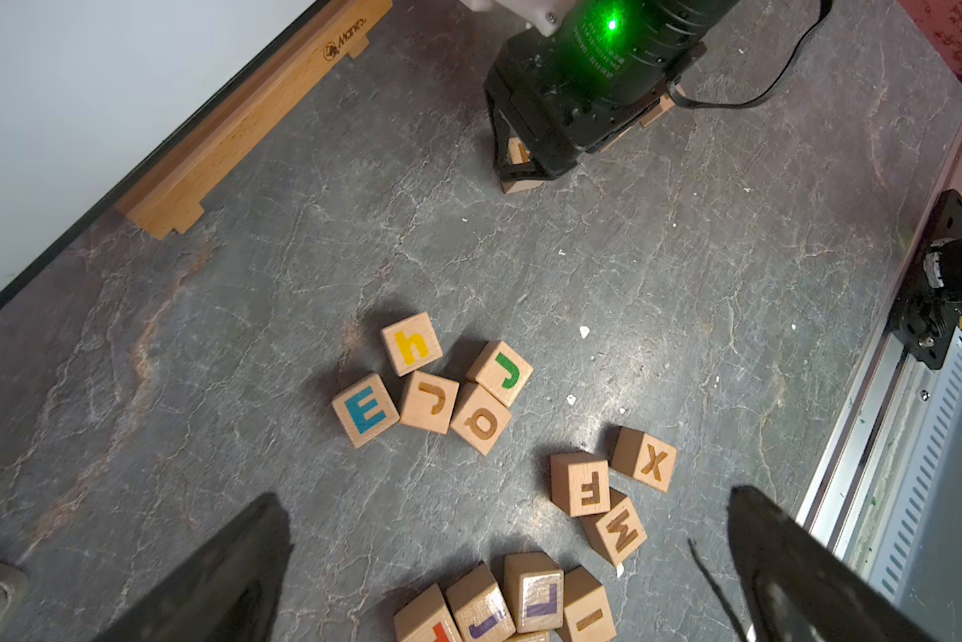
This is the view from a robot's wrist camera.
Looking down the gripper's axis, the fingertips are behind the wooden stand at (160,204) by 15 cm.
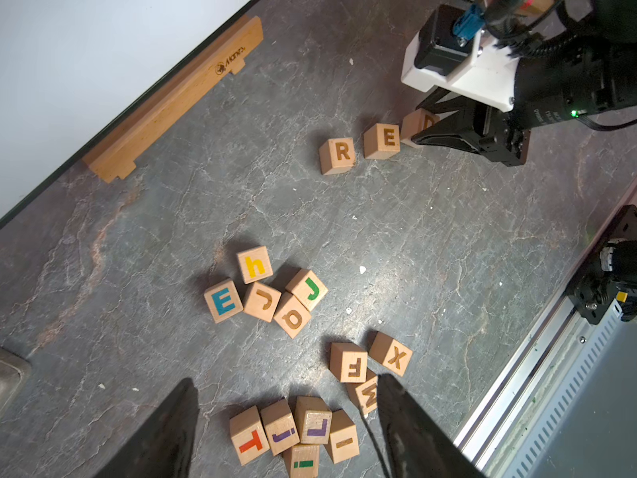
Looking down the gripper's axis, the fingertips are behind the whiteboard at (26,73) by 12 cm.
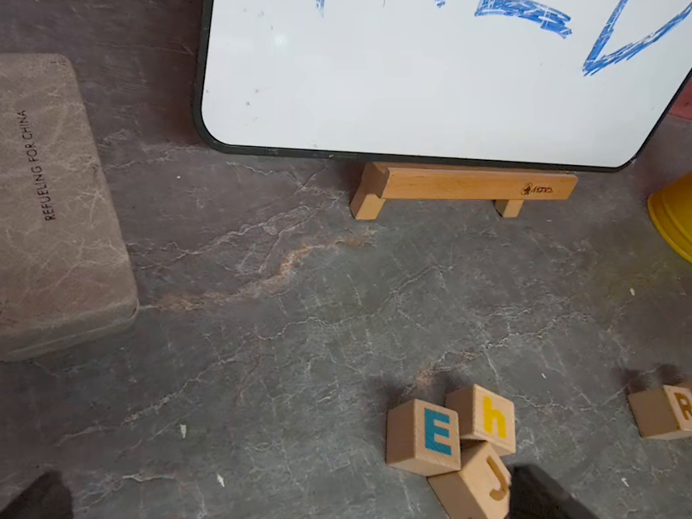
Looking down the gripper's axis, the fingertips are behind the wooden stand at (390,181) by 21 cm.
